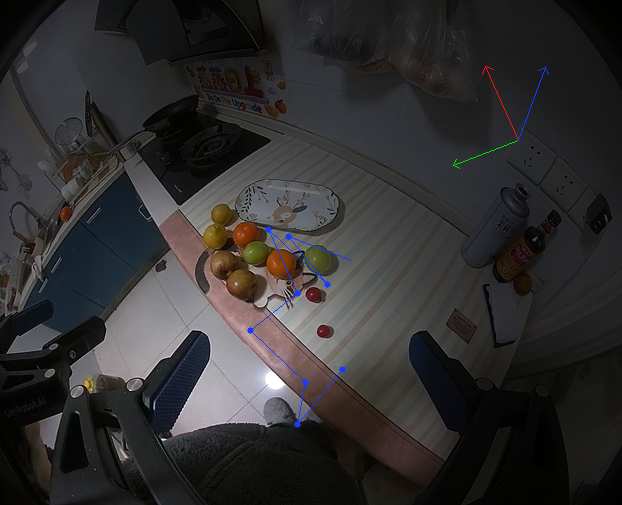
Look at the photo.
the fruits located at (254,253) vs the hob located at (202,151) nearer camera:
the fruits
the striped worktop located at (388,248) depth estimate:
54.8 cm
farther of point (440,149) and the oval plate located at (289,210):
the oval plate located at (289,210)
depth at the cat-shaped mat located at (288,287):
52.3 cm
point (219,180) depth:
72.0 cm
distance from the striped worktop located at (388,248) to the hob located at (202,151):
71.8 cm
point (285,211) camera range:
61.7 cm
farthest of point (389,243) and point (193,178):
point (193,178)
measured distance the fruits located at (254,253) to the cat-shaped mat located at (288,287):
10.6 cm
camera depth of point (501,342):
39.6 cm
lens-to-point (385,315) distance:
47.6 cm
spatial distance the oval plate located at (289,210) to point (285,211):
1.3 cm
